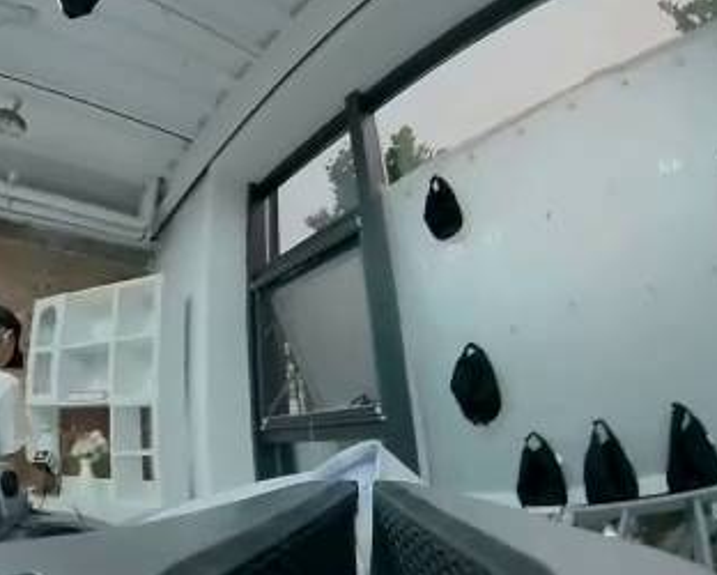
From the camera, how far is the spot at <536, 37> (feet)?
3.6 feet

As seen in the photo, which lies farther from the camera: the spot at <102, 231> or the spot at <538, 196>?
The spot at <102, 231>

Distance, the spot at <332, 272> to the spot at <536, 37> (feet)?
4.3 feet

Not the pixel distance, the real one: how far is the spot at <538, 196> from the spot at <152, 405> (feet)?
5.9 feet

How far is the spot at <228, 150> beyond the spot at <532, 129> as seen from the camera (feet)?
2.7 feet

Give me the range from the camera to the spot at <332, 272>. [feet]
5.3 feet

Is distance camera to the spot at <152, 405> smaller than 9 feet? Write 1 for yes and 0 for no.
1

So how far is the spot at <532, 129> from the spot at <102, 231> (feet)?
8.7 feet

